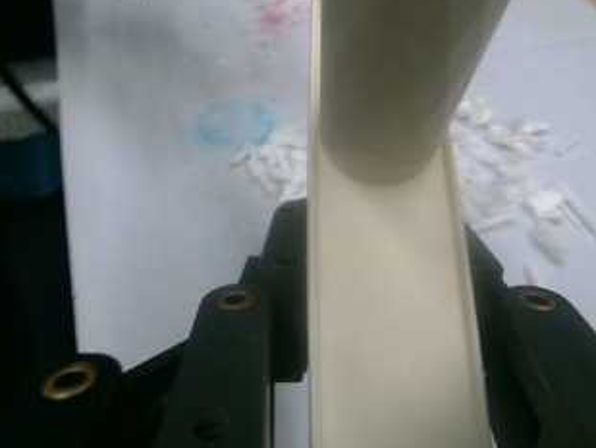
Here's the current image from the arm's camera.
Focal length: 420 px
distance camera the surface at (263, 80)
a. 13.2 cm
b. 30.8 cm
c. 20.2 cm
b.
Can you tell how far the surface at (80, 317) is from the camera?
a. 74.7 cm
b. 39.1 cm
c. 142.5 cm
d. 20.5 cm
d.
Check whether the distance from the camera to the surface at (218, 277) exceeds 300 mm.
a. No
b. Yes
a.
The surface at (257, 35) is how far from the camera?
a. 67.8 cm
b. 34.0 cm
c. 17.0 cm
b.
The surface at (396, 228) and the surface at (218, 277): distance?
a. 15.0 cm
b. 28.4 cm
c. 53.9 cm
a.
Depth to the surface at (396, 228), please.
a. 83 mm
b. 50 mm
a.
